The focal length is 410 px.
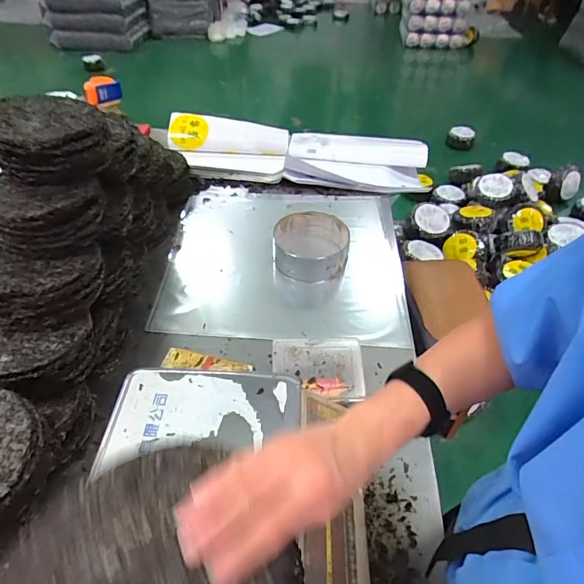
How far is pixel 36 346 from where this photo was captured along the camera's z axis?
722 millimetres

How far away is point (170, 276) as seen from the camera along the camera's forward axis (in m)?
1.111

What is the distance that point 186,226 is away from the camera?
1.265m

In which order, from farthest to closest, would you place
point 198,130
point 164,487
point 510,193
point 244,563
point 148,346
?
point 510,193 > point 198,130 > point 148,346 > point 164,487 > point 244,563

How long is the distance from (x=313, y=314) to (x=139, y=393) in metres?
0.572

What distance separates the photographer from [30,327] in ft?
2.427

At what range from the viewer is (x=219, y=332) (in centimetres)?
98.5

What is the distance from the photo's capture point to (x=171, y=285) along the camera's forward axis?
3.575ft

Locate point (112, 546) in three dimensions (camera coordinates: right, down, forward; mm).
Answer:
(-136, 192, 308)

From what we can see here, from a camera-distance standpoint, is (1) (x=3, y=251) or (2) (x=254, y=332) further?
(2) (x=254, y=332)

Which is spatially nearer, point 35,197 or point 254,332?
point 35,197

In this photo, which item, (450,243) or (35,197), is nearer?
(35,197)

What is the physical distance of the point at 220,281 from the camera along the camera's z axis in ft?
3.603

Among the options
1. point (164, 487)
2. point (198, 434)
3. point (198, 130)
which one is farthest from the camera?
point (198, 130)

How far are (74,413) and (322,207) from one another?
0.995m

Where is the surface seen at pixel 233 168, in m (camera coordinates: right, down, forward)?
(-0.224, -0.473, 1.563)

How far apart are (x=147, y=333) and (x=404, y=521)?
25.91 inches

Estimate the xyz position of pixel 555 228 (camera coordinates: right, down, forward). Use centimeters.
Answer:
(141.5, -34.1, 219.9)

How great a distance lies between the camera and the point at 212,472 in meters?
0.329

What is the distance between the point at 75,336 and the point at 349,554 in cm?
57.5

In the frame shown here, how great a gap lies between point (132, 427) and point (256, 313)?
0.552 meters

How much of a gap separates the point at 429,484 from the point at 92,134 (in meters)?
0.896

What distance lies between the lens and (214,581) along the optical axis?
0.264 meters
